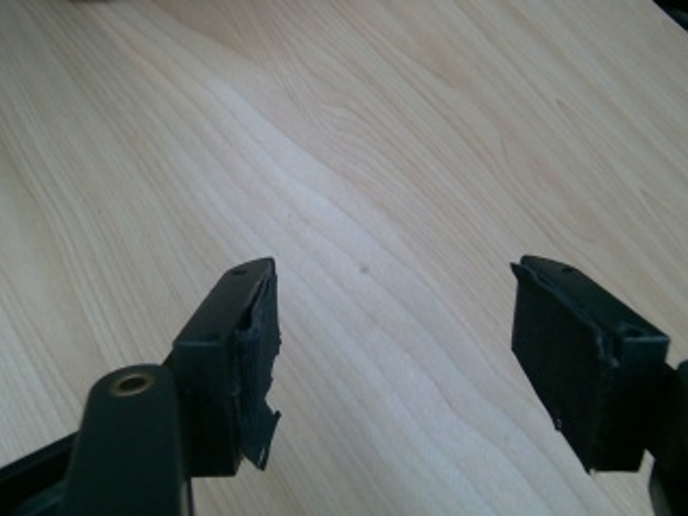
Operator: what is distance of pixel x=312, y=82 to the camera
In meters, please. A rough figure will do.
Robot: 0.25 meters.
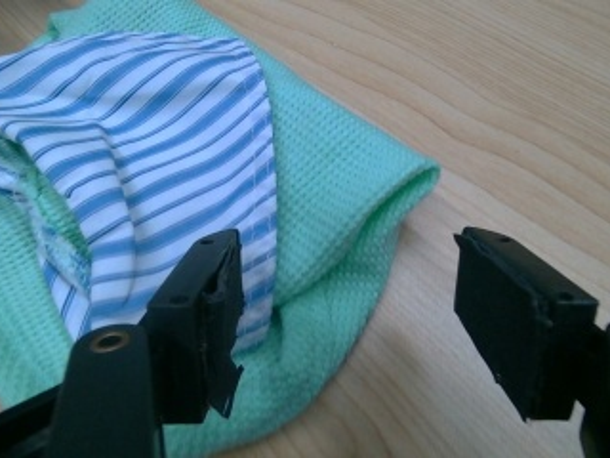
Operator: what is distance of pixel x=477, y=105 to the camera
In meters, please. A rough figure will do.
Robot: 0.17 meters.
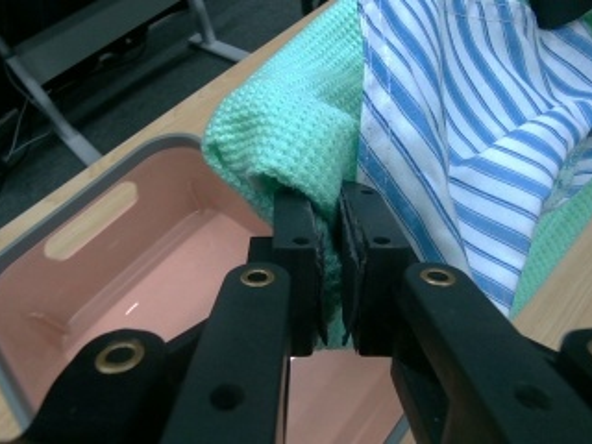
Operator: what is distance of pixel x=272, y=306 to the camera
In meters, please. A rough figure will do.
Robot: 0.07 meters.
